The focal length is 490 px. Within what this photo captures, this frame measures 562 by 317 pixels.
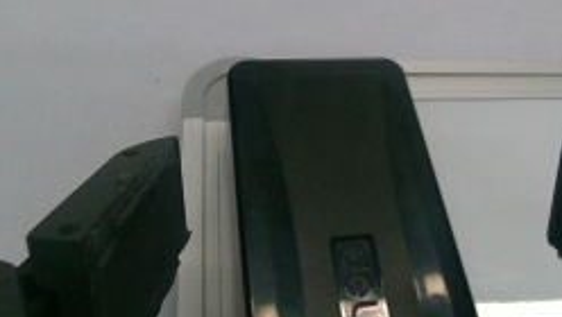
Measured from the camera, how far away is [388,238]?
0.360ft

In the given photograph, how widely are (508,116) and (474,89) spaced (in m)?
0.01

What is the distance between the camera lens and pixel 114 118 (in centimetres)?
16.8

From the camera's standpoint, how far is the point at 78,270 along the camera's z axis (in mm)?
66

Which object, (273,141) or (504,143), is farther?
(504,143)

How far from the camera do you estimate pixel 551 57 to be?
197 millimetres

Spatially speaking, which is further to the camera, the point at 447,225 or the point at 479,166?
the point at 479,166

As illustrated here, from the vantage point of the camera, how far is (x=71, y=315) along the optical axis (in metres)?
0.07

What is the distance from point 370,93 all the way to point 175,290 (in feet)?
0.25

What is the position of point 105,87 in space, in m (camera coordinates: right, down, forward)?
(-0.060, -0.025, 0.174)

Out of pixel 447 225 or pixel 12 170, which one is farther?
pixel 12 170

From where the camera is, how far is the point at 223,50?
0.612ft

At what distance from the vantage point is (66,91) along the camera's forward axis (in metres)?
0.17

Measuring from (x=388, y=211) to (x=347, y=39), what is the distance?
0.10 metres

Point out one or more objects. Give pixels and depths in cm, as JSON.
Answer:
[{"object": "whiteboard", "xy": [540, 193], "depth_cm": 15.3}, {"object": "pale table cover", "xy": [7, 32], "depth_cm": 18.3}, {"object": "black eraser", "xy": [352, 261], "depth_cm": 10.6}]

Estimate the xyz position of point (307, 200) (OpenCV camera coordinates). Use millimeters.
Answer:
(6, 10, 113)

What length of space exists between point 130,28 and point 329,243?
0.411 ft

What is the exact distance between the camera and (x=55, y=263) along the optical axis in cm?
6.6
